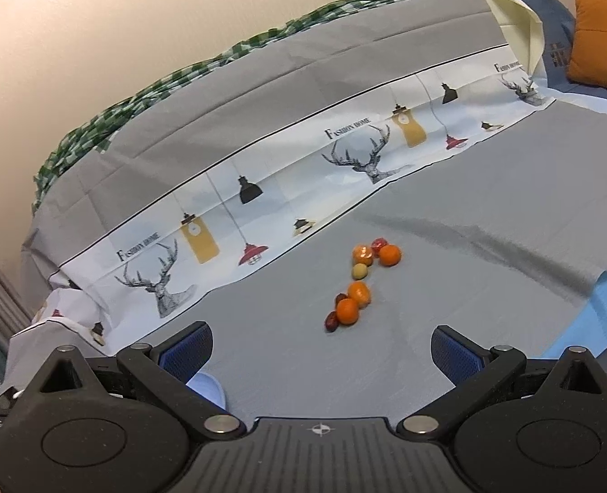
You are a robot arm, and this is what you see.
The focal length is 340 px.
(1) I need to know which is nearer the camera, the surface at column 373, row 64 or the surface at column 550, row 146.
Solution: It looks like the surface at column 550, row 146 is nearer.
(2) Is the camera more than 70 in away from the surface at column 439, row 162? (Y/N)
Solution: N
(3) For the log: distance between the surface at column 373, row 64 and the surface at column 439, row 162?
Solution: My estimate is 12.2 in.
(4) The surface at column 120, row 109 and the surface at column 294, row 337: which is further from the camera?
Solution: I'd go with the surface at column 120, row 109.
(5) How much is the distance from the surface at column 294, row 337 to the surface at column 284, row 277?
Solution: Approximately 6.9 in.
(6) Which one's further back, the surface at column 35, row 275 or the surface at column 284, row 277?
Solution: The surface at column 35, row 275, I'd say.
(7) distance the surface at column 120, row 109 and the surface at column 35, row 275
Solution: roughly 21.6 in
